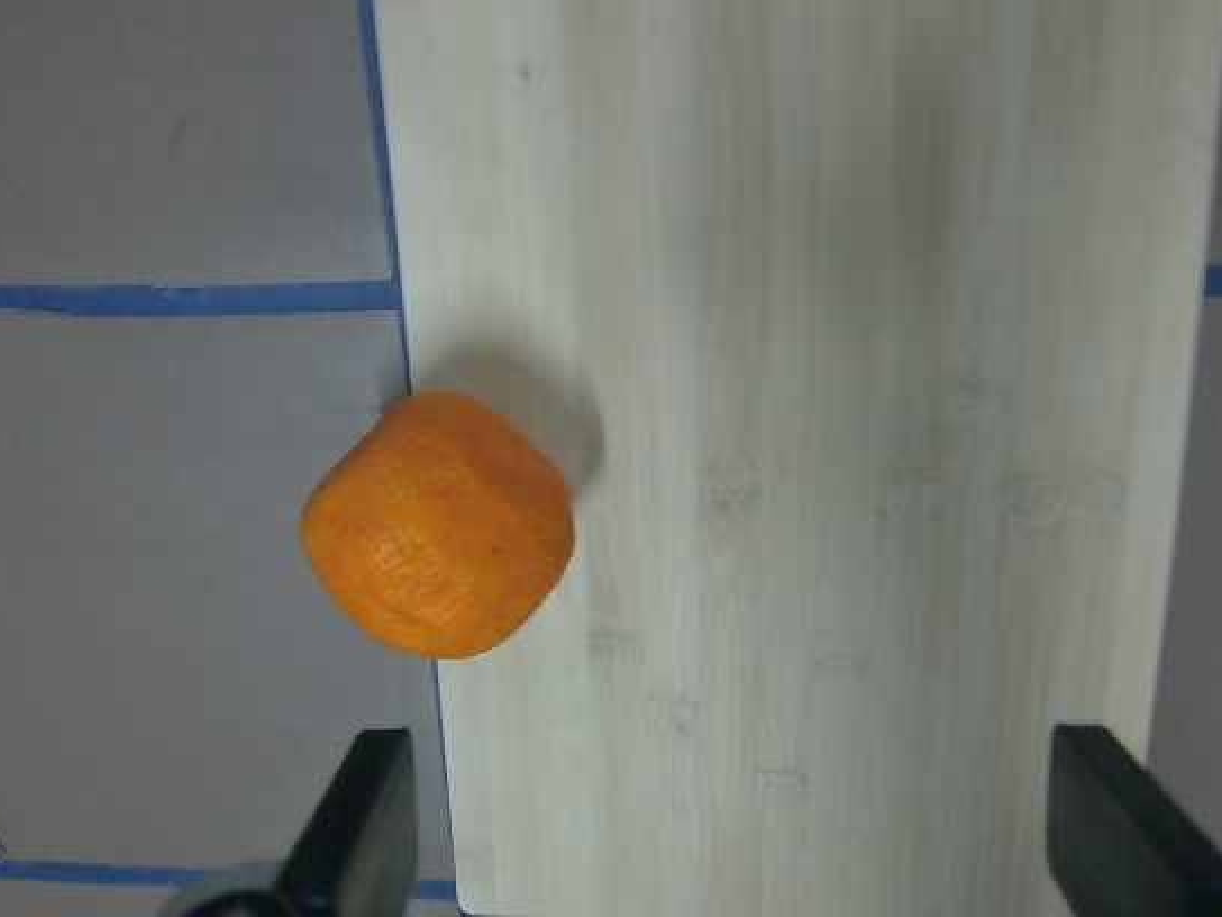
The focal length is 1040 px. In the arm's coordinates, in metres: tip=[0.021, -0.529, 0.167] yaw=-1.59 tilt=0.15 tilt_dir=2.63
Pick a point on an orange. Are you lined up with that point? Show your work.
Orange: at (439, 536)
Spot straight below the gripper: (724, 424)
Offset right in the picture ≈ -0.076 m
Offset up in the picture ≈ -0.011 m
Picture right, in the arm's axes = (cos(yaw), sin(yaw)) = (cos(-1.59), sin(-1.59)) = (-0.019, -1.000)
Picture up, in the arm's axes = (-sin(yaw), cos(yaw)) = (1.000, -0.019)
Move = offset right · picture right + offset up · picture up = -0.076 · (-0.019, -1.000) + (-0.011) · (1.000, -0.019) = (-0.010, 0.076) m
New position = tip + move = (0.021, -0.529) + (-0.010, 0.076) = (0.011, -0.453) m
Distance to move = √((-0.010)² + 0.076²) = 0.077 m
Lined up (within 0.02 m)? 0.077 ≥ 0.02, so no
